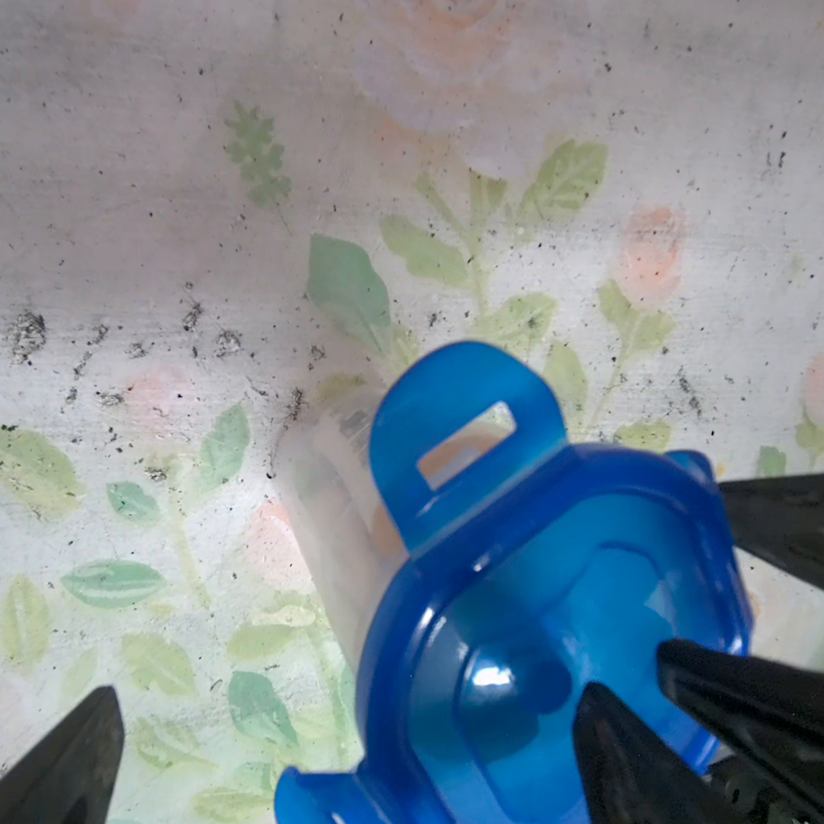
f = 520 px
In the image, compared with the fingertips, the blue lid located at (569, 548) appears higher.
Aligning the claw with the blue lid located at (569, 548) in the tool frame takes 42 millimeters to the right and 21 millimeters up.
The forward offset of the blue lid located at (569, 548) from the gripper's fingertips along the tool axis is 19 millimeters.
